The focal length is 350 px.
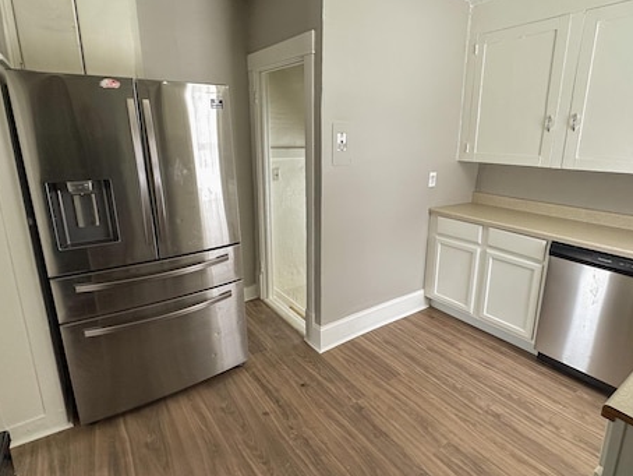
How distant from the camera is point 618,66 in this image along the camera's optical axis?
188cm

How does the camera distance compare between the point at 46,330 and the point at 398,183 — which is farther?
the point at 398,183

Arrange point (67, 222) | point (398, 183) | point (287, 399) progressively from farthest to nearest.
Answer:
point (398, 183), point (287, 399), point (67, 222)

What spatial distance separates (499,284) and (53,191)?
8.72 ft

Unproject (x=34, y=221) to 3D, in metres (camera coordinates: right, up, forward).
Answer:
(-1.28, 0.09, 1.74)

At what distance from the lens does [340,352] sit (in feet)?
8.21

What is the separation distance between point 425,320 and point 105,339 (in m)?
2.22

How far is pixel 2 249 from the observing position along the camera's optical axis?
65.9 inches

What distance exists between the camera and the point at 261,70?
2679 millimetres

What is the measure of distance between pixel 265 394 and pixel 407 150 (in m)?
1.91

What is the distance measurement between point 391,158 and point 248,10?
1.65 meters

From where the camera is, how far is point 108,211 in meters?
1.79

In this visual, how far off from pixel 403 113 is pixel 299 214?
4.57 feet

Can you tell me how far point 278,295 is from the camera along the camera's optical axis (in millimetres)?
3279

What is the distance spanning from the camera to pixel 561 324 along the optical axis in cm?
209

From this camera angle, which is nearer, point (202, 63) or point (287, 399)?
point (287, 399)

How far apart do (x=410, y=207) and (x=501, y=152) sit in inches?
32.0

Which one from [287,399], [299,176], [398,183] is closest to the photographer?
[287,399]

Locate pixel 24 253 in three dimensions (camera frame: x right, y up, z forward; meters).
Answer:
(-1.31, -0.06, 1.72)

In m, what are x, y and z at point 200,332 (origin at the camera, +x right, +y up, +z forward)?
(-0.66, -0.55, 2.15)

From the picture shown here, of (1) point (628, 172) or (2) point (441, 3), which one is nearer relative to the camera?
(1) point (628, 172)

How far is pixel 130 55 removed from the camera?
2.23 metres

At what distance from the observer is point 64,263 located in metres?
1.75
